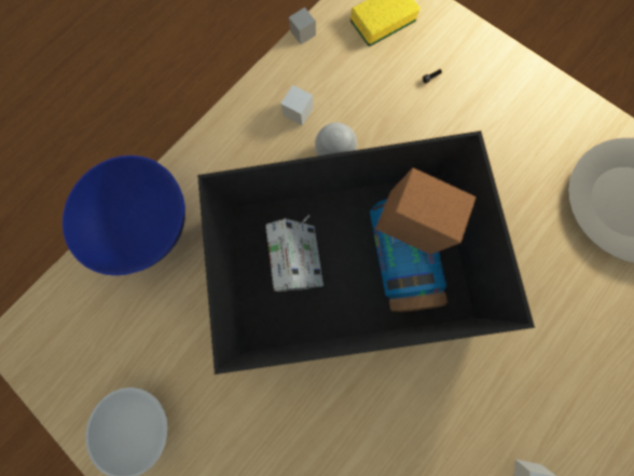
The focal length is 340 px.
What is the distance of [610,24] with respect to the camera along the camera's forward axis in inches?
50.23

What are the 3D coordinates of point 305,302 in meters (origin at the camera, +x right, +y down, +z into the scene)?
(-0.015, 0.083, 0.445)

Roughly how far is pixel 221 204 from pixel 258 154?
107mm

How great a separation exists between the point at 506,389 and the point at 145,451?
1.458 ft

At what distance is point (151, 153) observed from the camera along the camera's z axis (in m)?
1.222

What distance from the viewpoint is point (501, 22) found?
1.288m

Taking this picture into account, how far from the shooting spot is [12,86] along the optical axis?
1.285 m

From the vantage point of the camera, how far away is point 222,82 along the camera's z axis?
4.161ft

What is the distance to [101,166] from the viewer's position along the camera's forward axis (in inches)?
16.86

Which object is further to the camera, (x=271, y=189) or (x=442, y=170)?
(x=442, y=170)

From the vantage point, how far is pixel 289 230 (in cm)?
39.1

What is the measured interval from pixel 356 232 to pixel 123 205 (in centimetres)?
32.6

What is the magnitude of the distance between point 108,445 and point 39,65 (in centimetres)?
153.4

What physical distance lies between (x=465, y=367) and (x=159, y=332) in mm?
391

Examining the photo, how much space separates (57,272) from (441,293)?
502 millimetres

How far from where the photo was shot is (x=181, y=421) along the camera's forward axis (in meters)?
0.425

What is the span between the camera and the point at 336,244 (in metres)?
0.458

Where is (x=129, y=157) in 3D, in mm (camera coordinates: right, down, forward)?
(-238, -103, 426)

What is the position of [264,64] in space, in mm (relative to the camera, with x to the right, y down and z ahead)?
(-79, -264, 513)
